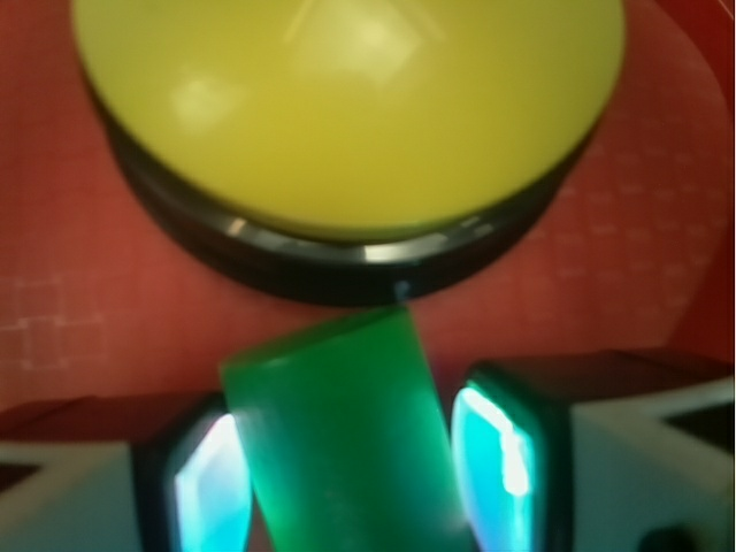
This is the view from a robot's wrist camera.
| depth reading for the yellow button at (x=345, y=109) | 4.0 cm. |
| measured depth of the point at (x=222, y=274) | 6.8 cm. |
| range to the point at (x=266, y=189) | 4.0 cm. |
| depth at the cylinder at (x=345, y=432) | 5.0 cm. |
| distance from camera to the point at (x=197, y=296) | 6.9 cm. |
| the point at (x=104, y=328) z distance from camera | 6.8 cm. |
